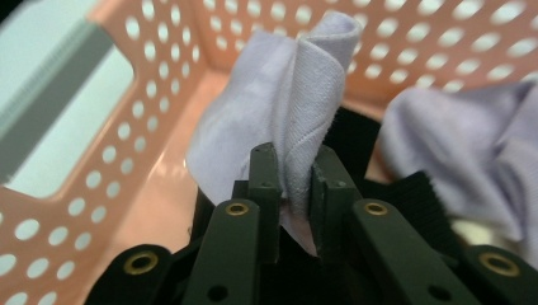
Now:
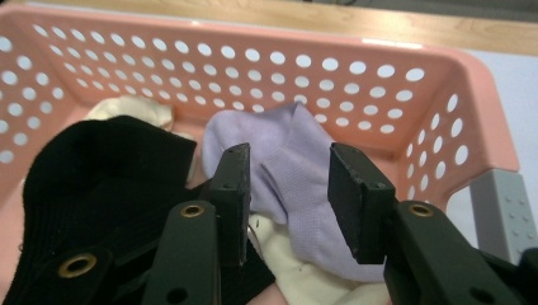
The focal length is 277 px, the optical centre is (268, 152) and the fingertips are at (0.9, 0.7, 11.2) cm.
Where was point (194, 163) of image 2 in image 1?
[375, 149]
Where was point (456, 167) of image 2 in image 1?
out of view
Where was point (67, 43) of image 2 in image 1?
out of view
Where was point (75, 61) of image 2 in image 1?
[227, 15]
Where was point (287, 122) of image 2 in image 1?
[506, 107]
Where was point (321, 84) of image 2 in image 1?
out of view
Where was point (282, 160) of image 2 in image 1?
[527, 160]
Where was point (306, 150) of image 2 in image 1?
out of view
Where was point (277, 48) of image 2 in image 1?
out of view
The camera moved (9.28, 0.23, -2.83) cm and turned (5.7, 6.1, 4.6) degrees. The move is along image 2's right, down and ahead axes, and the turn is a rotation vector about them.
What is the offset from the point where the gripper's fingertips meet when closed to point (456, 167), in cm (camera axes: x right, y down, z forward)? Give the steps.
Match in image 1: out of view, so can't triangulate
Depth by eye ≈ 12.2 cm
Right of the camera = (x − centre x) × depth ÷ focal length = (456 − 268) × 12.2 ÷ 277 = 8.3 cm
Down from the camera = (y − centre y) × depth ÷ focal length = (167 − 152) × 12.2 ÷ 277 = 0.7 cm
From the fingertips = (right, down, depth) − fingertips = (8.3, 0.7, 12.2) − (0.9, 0.7, 11.2) = (7.4, 0.0, 1.0) cm
Between the fingers? no
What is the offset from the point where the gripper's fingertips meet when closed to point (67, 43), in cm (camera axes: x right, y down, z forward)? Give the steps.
Match in image 1: out of view, so can't triangulate
Depth by eye ≈ 18.9 cm
Right of the camera ≈ -13.9 cm
Down from the camera ≈ -7.5 cm
From the fingertips = (right, down, depth) − fingertips = (-13.9, -7.5, 18.9) − (0.9, 0.7, 11.2) = (-14.8, -8.2, 7.7) cm
Between the fingers? no
